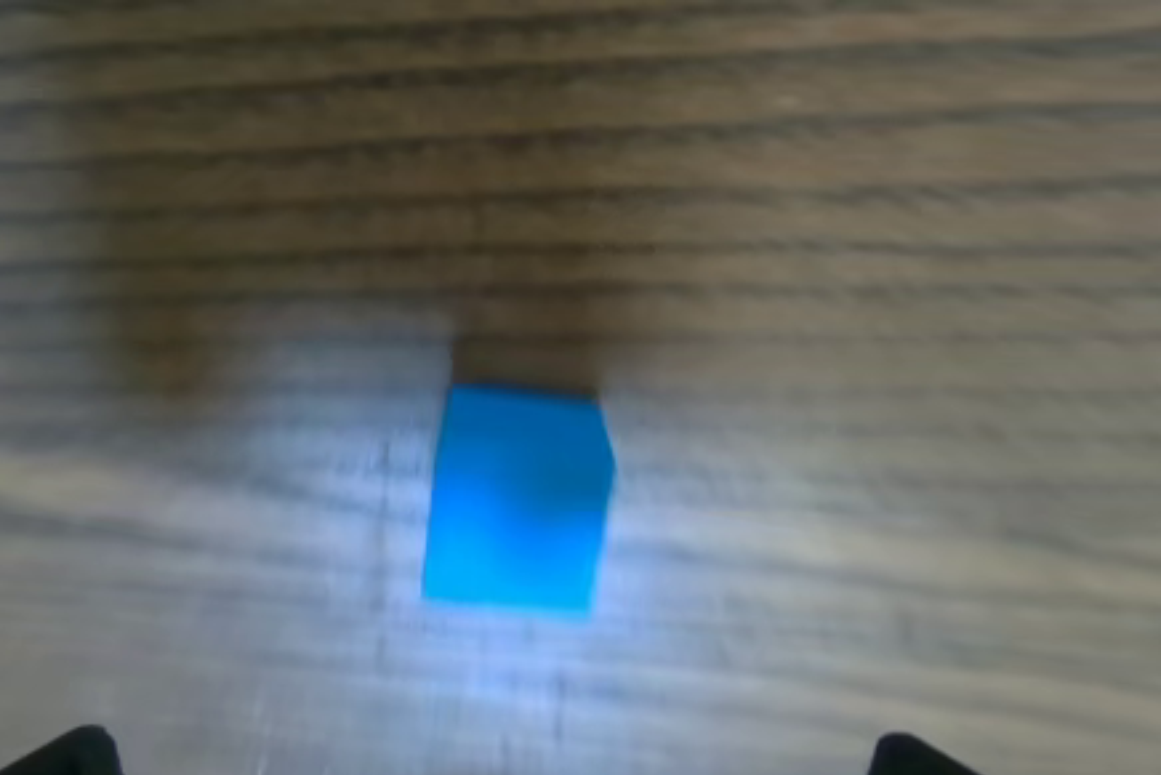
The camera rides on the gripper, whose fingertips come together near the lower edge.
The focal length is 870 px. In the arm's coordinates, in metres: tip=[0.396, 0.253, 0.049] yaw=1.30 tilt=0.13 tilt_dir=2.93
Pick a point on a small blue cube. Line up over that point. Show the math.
Small blue cube: pixel (523, 491)
Going straight down, the gripper lands at: (498, 607)
Gap right in the picture ≈ 0.003 m
Gap up in the picture ≈ 0.019 m
Picture right, in the arm's axes = (cos(yaw), sin(yaw)) = (cos(1.30), sin(1.30)) = (0.267, 0.964)
Picture up, in the arm's axes = (-sin(yaw), cos(yaw)) = (-0.964, 0.267)
Move = gap right × picture right + gap up × picture up = 0.003 × (0.267, 0.964) + 0.019 × (-0.964, 0.267) = (-0.018, 0.008) m
New position = tip + move = (0.396, 0.253) + (-0.018, 0.008) = (0.378, 0.261) m
Length of the move = √((-0.018)² + 0.008²) = 0.01970 m
Already lined up (within 0.02 m)? 0.01970 < 0.02, so yes
